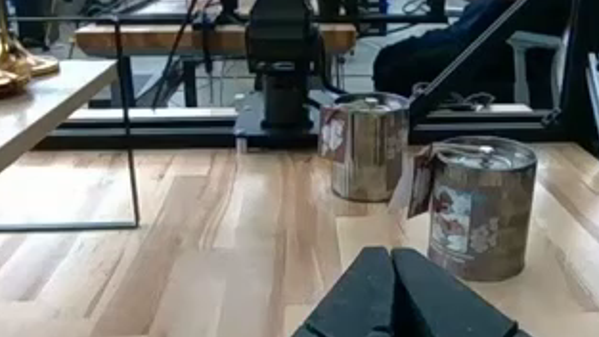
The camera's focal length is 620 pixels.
Question: Work out how far point (525, 320) is from the camera's viewpoint. Report lengths in cm. No need to be exact. Format: JSON
Answer: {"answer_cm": 42}

Question: How long would a straight line from point (244, 276) to point (113, 293) be in cm? No need to be exact. Format: JSON
Answer: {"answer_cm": 10}

Question: How far does point (113, 293) lie from the point of view of this shot in cm? No need to be exact. Format: JSON
Answer: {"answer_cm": 47}

Question: Which is more close to camera, point (576, 85) or point (492, 234)? Format: JSON
Answer: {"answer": "point (492, 234)"}

Question: Give me the range from the camera to point (23, 71). Report lengths in cm. No need to be exact. Format: JSON
Answer: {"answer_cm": 48}

Question: How much distance separates the camera from point (244, 276) in cm? No need to be exact. Format: JSON
Answer: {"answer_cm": 48}

Question: So how far away from us is point (263, 286) in this picture in cm? No need to be exact. Format: JSON
Answer: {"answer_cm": 47}

